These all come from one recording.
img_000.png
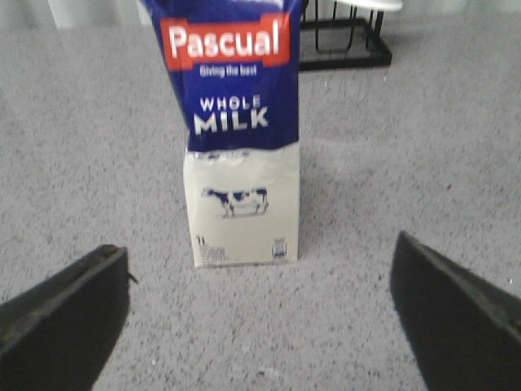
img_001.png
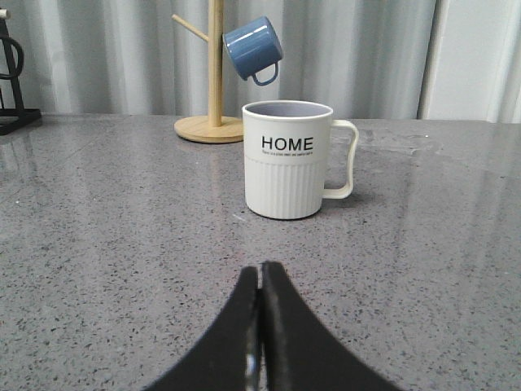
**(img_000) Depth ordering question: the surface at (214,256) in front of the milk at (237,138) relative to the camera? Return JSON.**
{"value": false}

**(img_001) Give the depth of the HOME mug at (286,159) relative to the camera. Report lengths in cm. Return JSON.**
{"value_cm": 33.3}

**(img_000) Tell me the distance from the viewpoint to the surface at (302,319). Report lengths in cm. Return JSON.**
{"value_cm": 25.7}

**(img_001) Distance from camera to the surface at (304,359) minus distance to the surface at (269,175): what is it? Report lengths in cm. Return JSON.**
{"value_cm": -27.3}

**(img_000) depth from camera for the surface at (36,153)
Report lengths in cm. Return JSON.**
{"value_cm": 39.5}

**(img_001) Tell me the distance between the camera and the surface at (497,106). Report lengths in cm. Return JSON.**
{"value_cm": 74.0}

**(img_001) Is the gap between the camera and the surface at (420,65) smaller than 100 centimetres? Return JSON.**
{"value": true}

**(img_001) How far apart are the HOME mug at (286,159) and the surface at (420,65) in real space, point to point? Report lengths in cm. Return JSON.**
{"value_cm": 53.6}

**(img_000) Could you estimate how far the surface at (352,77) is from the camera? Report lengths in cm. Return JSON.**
{"value_cm": 50.1}

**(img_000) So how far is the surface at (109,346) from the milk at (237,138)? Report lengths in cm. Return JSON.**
{"value_cm": 12.4}

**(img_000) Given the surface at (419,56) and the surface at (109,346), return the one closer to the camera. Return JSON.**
{"value": "surface at (109,346)"}

